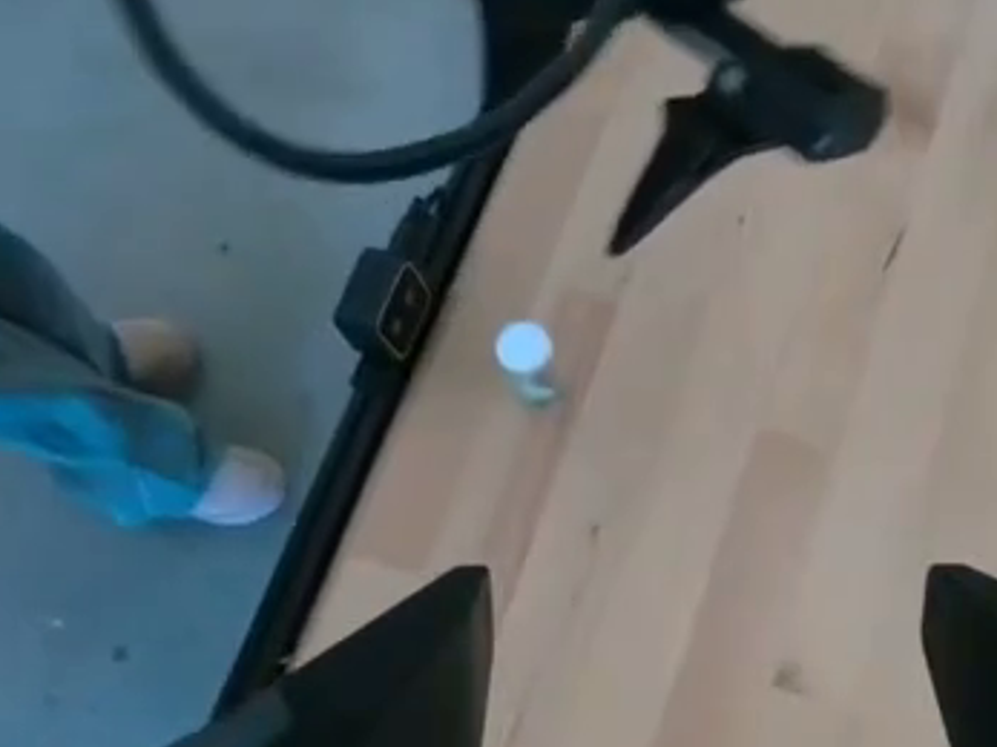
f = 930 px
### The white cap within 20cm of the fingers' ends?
no

